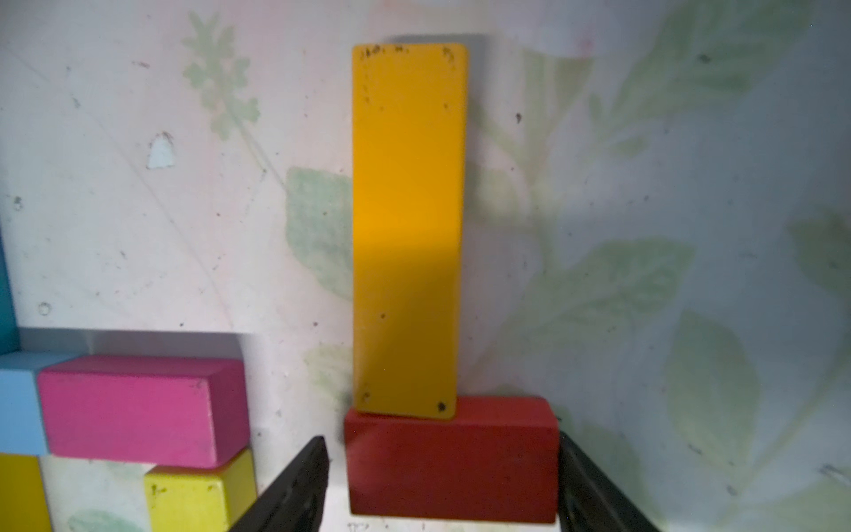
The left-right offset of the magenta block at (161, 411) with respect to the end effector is 0.087m left.
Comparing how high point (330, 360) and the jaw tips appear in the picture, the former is higher.
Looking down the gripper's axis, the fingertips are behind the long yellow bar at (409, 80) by 0.023m.
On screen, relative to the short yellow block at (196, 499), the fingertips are higher.
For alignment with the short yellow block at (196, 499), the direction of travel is left.
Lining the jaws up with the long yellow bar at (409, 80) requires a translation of 0.009m left and 0.094m up.
